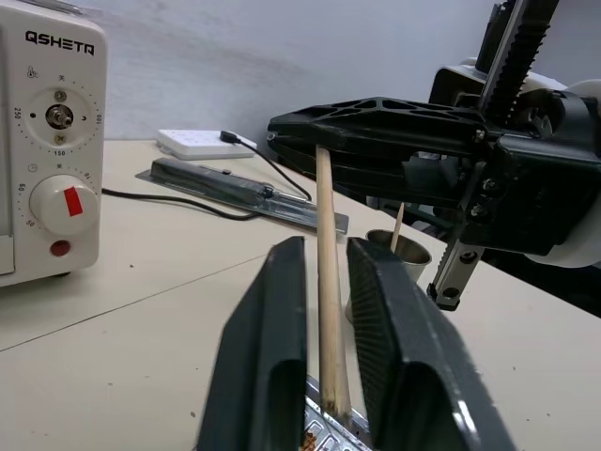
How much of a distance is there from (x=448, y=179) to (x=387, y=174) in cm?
2.7

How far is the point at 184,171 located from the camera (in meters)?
0.536

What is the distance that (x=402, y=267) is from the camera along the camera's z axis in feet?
0.257

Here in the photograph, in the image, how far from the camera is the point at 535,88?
0.145 meters

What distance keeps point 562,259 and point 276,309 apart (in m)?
0.127

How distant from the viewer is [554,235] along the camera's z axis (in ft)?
0.443

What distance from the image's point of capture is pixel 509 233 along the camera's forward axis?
134 mm

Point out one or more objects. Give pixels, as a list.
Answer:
- cup (398, 251)

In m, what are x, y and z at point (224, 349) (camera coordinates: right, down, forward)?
(-0.013, 0.022, 0.066)

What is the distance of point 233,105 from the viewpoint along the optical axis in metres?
0.801

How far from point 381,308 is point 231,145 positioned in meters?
0.710

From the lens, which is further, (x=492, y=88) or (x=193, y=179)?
(x=193, y=179)

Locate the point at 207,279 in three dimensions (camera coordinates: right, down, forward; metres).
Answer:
(-0.085, 0.049, 0.347)

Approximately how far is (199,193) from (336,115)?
1.338 ft

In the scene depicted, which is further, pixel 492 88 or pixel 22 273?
pixel 22 273

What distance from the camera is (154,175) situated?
1.744 feet

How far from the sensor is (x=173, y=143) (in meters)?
0.648

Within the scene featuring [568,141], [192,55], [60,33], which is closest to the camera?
[568,141]
